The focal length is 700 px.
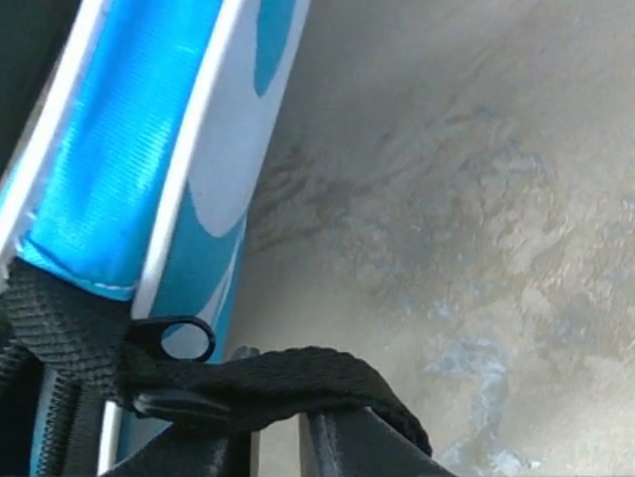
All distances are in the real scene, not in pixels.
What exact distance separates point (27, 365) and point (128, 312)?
0.056 ft

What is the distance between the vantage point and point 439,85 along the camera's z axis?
28.1 centimetres

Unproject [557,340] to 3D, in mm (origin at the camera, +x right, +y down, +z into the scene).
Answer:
(86, 37, 252)

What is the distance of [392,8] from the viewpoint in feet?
0.963

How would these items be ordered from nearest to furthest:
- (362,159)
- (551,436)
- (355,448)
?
(355,448)
(551,436)
(362,159)

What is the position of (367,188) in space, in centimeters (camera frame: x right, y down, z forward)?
(2.0, -2.0, 29.3)

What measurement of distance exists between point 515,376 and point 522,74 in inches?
4.42

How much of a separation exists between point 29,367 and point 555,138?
8.26 inches

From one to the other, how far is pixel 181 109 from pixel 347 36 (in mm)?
210

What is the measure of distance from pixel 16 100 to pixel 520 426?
0.306 metres

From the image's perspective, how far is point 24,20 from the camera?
13.83 inches

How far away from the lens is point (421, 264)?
279mm

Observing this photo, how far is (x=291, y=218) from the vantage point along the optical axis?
12.20 inches

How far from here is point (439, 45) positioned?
0.282 meters

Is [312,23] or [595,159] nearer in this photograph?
[595,159]

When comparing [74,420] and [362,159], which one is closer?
[74,420]

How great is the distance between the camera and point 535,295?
0.844ft

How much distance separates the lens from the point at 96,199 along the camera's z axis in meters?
0.105

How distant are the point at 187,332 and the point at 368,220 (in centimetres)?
18.3

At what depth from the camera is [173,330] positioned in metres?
0.113

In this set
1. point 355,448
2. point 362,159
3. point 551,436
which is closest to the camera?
point 355,448

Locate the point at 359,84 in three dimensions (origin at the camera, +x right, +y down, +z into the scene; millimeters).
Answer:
(17, -64, 298)
